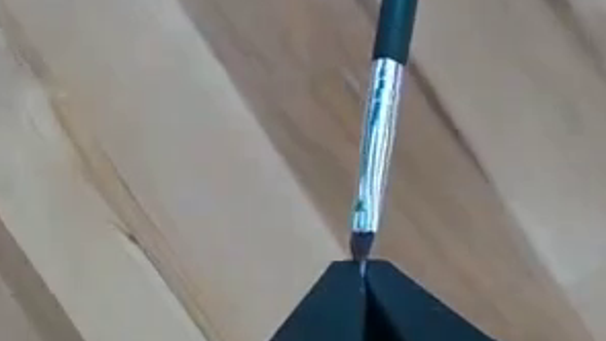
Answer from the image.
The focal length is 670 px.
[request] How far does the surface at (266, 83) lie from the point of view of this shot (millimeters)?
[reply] 182
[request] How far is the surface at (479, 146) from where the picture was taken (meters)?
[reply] 0.173
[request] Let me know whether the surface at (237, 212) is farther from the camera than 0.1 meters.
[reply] Yes
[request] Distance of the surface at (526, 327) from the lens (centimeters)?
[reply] 18.1
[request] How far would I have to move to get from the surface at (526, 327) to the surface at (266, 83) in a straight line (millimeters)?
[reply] 97
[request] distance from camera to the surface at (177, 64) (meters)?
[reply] 0.187
